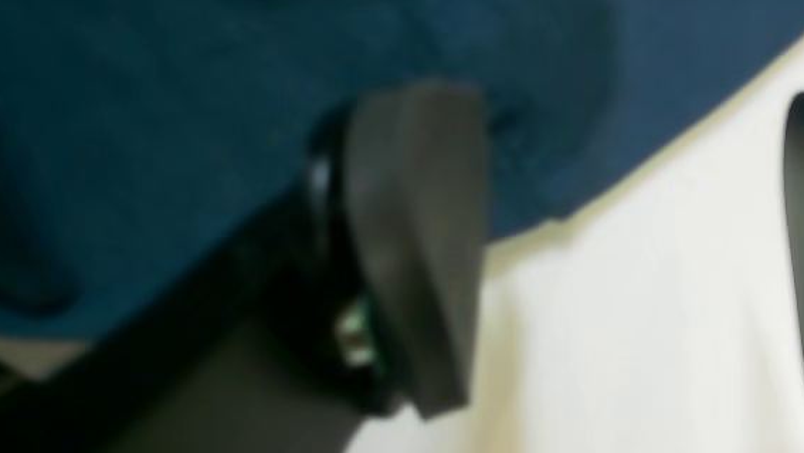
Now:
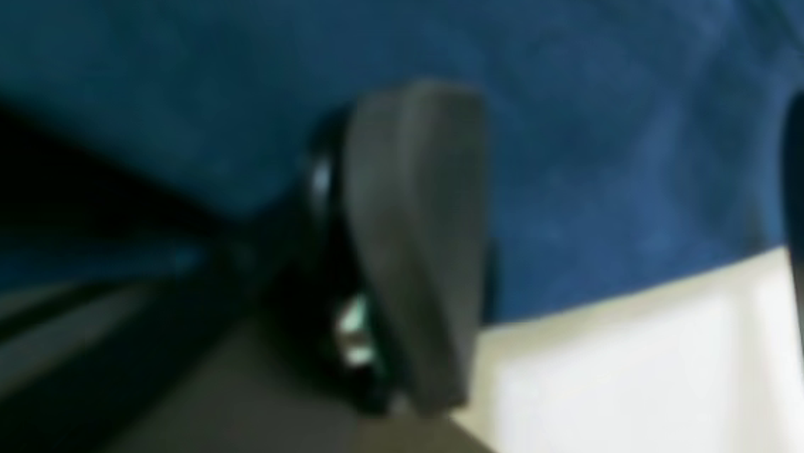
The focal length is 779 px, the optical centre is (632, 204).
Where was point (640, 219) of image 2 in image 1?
hidden
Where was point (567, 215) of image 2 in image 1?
hidden
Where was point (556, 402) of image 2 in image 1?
hidden
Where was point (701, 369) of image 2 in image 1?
hidden
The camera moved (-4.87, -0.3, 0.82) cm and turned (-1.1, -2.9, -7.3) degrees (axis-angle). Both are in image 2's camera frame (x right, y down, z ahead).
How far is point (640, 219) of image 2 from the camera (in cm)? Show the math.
In image 1: hidden, so can't triangulate
Estimated depth ≈ 13.5 cm
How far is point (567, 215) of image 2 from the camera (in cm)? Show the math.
In image 1: hidden, so can't triangulate
Estimated depth ≈ 13.3 cm
